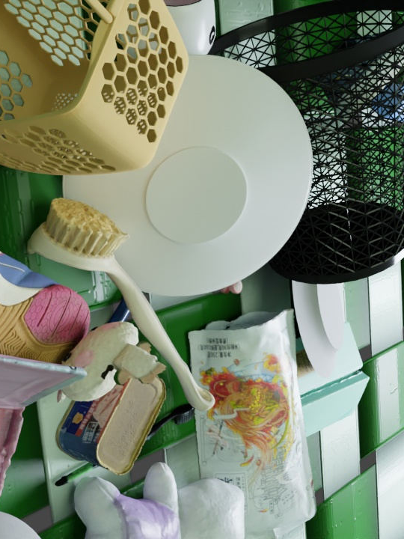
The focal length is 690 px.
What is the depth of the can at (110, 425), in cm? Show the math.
Edge pixels: (156, 376), (110, 471)
Actual span across the line of sight ≈ 9.7 cm
Span in pixels = √((156 − 110)² + (471 − 376)²) = 106 px
Depth = focal length × actual span ÷ span in pixels = 690 × 9.7 ÷ 106 = 63.1 cm
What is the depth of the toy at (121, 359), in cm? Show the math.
Edge pixels: (57, 399), (165, 367)
Actual span across the line of sight ≈ 9.5 cm
Span in pixels = √((165 − 57)² + (399 − 367)²) = 113 px
Depth = focal length × actual span ÷ span in pixels = 690 × 9.5 ÷ 113 = 58.0 cm
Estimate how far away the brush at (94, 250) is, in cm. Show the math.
Edge pixels: (35, 230), (214, 401)
Actual span across the line of sight ≈ 22.7 cm
Span in pixels = √((214 − 35)² + (401 − 230)²) = 248 px
Depth = focal length × actual span ÷ span in pixels = 690 × 22.7 ÷ 248 = 63.2 cm
